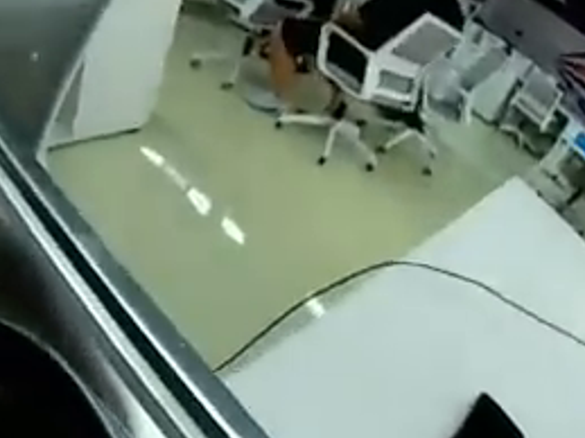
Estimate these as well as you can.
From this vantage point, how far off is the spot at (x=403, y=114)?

~330.4 cm

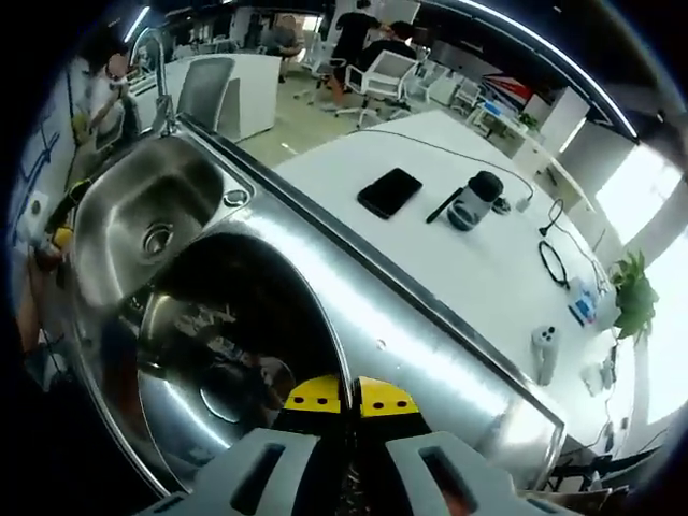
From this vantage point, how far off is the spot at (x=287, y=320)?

~14.0 cm

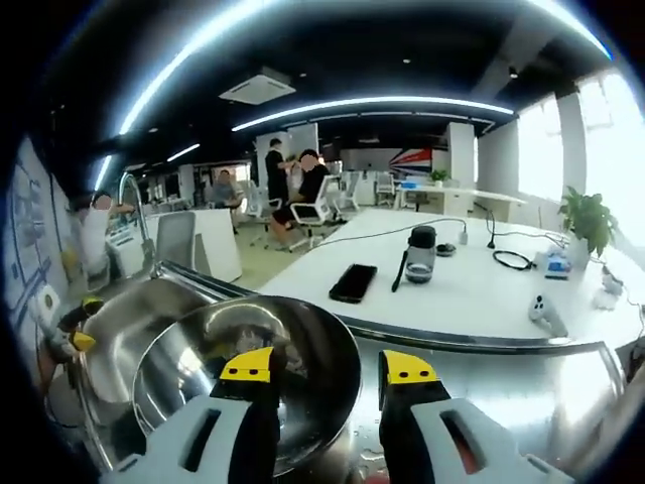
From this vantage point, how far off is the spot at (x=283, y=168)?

~326.0 cm

